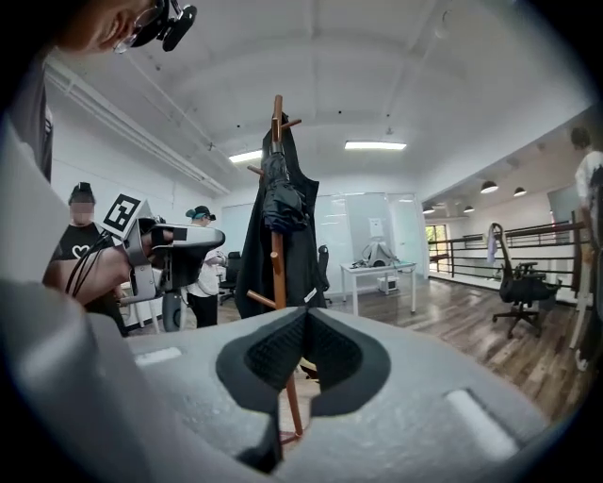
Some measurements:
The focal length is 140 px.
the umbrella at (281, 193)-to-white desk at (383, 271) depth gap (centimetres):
147
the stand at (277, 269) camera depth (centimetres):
37
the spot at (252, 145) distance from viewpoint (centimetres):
308
